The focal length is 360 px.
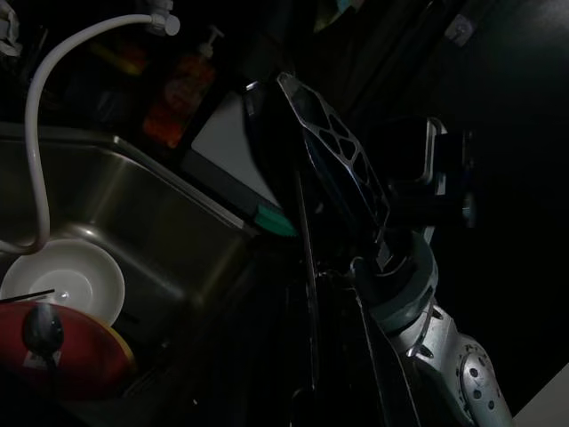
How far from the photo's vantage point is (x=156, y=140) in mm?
738

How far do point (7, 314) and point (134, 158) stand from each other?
33.3 cm

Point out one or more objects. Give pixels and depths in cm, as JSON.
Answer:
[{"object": "red dish", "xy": [76, 352], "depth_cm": 42.5}, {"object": "white bowl", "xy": [65, 280], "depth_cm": 49.8}]

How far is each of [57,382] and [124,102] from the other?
1.593 feet

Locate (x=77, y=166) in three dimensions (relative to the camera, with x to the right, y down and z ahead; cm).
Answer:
(-33.7, -7.1, 57.7)

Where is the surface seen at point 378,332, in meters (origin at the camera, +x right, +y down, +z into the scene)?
(0.020, 0.026, 0.074)

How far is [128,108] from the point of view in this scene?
0.691 meters

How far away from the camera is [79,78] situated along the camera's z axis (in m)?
0.595

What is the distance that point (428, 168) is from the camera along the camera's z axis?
18.7 centimetres

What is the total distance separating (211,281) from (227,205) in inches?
5.95

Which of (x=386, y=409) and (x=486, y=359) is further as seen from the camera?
(x=486, y=359)

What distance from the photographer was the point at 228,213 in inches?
27.39

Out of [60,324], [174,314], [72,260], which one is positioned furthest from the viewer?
[174,314]

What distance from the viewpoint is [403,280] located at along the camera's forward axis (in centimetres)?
18.7

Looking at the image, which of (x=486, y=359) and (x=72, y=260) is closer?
(x=486, y=359)

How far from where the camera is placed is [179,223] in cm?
67.6

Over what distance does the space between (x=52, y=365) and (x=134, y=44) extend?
1.706 ft

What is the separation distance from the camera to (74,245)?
0.520 meters
